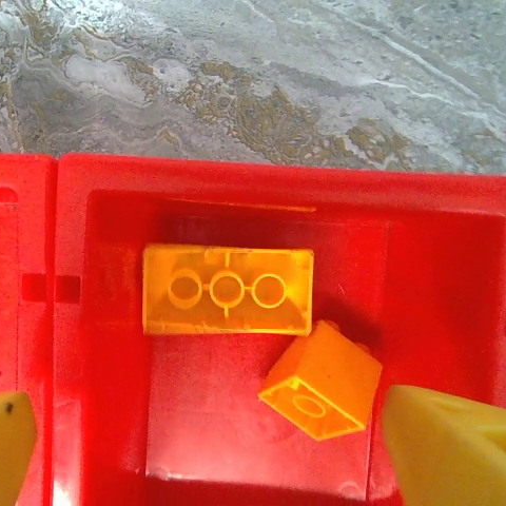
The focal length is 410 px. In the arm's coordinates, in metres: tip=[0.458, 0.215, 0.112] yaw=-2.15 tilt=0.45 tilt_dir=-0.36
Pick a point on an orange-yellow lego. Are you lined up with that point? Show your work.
Orange-yellow lego: pixel (199, 289)
Going straight down, the gripper lands at: (229, 334)
Gap right in the image ≈ -0.008 m
Gap up in the image ≈ 0.023 m
Image right, in the arm's axes = (cos(yaw), sin(yaw)) = (cos(-2.15), sin(-2.15)) = (-0.547, -0.837)
Image up, in the arm's axes = (-sin(yaw), cos(yaw)) = (0.837, -0.547)
Move = gap right * image right + gap up * image up = -0.008 * (-0.547, -0.837) + 0.023 * (0.837, -0.547) = (0.024, -0.006) m
Target = tip + move = (0.458, 0.215) + (0.024, -0.006) = (0.482, 0.209) m
Length of the move = sqrt(0.024^2 + (-0.006)^2) = 0.025 m
Lined up (within 0.02 m)? 0.025 >= 0.02, so no
